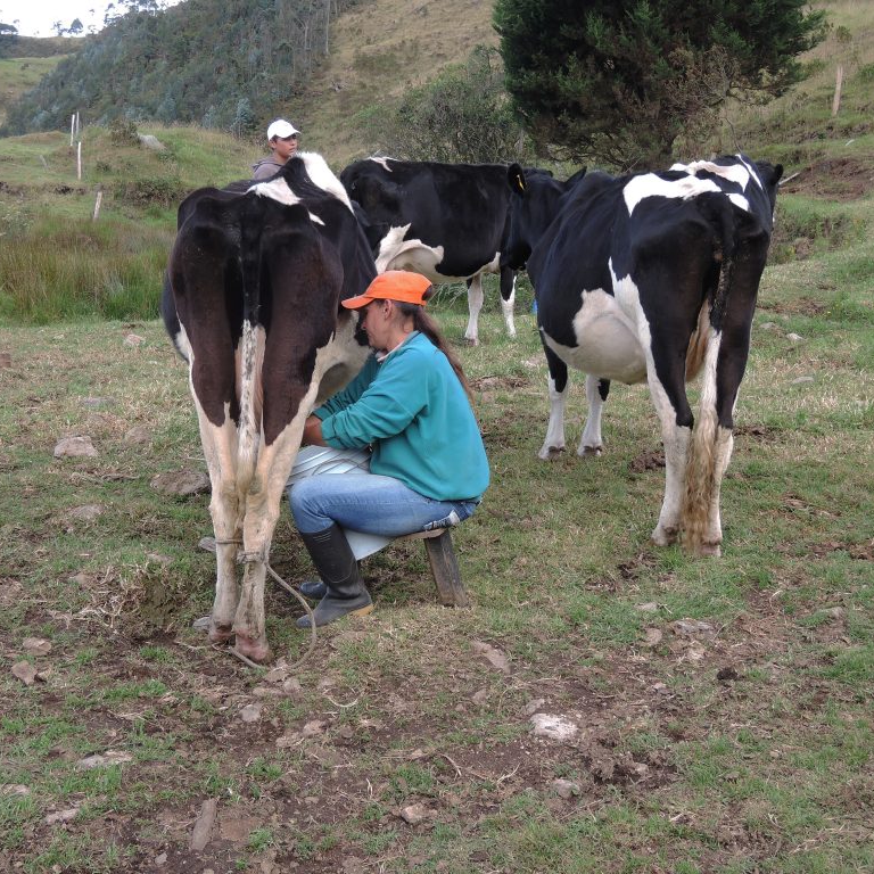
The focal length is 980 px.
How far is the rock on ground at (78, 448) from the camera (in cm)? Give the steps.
Opposite edges: (53, 450), (96, 450)
Actual span ≈ 31.5 cm
Span in pixels = 96 - 53 = 43 px
Depth = focal length * actual span / span in pixels = 980 * 31.5 / 43 = 717.9 cm
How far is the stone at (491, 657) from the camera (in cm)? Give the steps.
Opposite edges: (472, 643), (509, 671)
Actual span ≈ 20.3 cm
Span in pixels = sqrt((509 - 472)^2 + (671 - 643)^2) = 46 px
Depth = focal length * actual span / span in pixels = 980 * 20.3 / 46 = 432.5 cm
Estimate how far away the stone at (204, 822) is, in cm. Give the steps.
Opposite edges: (211, 799), (196, 852)
Actual span ≈ 18.0 cm
Span in pixels = sqrt((211 - 196)^2 + (852 - 799)^2) = 55 px
Depth = focal length * actual span / span in pixels = 980 * 18.0 / 55 = 320.7 cm
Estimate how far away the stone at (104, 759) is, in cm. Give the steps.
Opposite edges: (77, 766), (132, 755)
Actual span ≈ 20.3 cm
Span in pixels = sqrt((132 - 77)^2 + (766 - 755)^2) = 56 px
Depth = focal length * actual span / span in pixels = 980 * 20.3 / 56 = 355.2 cm
